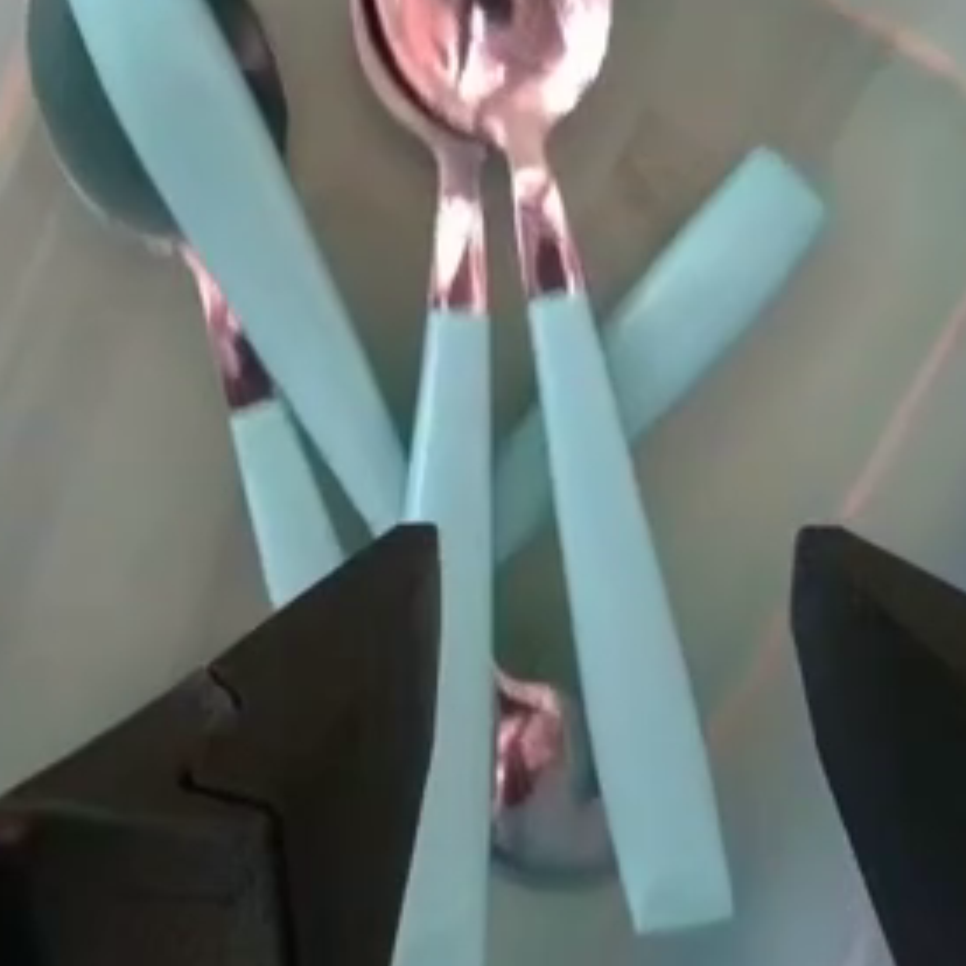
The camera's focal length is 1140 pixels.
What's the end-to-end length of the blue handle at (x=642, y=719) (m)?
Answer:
Roughly 0.105 meters.
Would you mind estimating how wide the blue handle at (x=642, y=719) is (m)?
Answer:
Roughly 0.015 meters.
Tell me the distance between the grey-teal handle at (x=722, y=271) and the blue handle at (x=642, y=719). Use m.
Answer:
Roughly 0.077 meters.
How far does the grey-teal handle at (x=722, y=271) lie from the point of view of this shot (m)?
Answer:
Roughly 0.200 meters.
